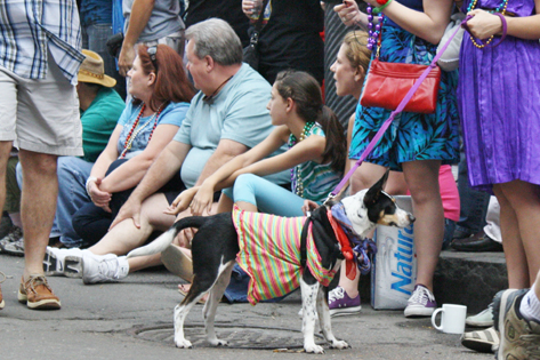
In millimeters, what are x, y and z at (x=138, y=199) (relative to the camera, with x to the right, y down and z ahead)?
(-867, 129, 13731)

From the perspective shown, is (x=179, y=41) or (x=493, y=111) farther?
(x=179, y=41)

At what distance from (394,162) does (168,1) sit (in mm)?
5817

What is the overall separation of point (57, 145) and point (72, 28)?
613 millimetres

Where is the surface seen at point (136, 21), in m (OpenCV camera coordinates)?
(-1.02, -1.21, 15.93)

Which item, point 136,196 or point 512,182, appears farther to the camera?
point 136,196

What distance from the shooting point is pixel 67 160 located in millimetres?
15610

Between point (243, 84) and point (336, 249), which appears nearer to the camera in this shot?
point (336, 249)

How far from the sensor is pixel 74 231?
50.3 feet

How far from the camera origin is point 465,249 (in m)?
12.9

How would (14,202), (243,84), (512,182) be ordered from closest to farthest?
(512,182), (243,84), (14,202)

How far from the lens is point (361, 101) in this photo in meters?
10.6

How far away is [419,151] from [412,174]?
0.22 m

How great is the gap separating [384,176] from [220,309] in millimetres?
2072

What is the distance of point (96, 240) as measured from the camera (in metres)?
15.0

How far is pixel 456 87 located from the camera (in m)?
10.8

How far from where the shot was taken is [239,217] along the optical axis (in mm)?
9399

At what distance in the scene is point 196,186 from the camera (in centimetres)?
1210

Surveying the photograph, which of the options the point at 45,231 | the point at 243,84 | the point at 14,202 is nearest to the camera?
the point at 45,231

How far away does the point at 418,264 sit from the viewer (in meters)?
11.1

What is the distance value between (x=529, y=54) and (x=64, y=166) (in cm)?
688

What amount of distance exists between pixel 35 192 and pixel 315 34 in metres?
4.42

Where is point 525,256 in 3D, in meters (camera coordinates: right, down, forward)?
(1.17, 0.35, 9.49)
